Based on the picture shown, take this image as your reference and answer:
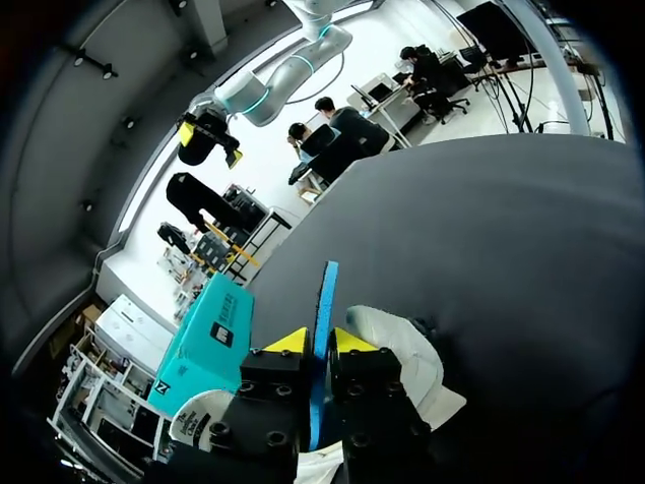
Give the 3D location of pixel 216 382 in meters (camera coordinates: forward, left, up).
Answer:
(0.310, 0.203, -0.268)

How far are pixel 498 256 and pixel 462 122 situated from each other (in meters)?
2.847

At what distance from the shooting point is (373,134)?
1819 millimetres

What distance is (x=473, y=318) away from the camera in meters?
0.150

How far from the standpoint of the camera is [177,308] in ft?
9.203

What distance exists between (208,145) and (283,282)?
395 mm

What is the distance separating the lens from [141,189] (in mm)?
2229

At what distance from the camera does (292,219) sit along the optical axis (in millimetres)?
3193

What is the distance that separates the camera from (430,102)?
8.039 ft

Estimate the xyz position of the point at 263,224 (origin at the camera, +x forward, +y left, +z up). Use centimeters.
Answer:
(256.3, 72.2, 22.0)

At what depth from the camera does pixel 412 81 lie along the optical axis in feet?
7.468

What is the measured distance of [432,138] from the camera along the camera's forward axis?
2358mm

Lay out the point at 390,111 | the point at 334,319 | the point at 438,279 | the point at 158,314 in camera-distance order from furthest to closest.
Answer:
the point at 390,111, the point at 158,314, the point at 334,319, the point at 438,279

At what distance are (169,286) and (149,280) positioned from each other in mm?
385

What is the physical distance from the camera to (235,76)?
0.402m

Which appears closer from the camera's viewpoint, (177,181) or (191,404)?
(191,404)

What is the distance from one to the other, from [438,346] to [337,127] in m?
1.852

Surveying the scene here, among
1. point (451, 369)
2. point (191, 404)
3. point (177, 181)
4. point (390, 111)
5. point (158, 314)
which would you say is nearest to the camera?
point (191, 404)

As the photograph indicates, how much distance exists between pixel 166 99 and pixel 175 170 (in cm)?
117.2

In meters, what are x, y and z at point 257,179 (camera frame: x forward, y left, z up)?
(2.924, 0.939, 0.909)

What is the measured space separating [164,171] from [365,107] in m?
3.300

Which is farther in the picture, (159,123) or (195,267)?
(195,267)

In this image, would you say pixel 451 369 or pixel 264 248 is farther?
pixel 264 248
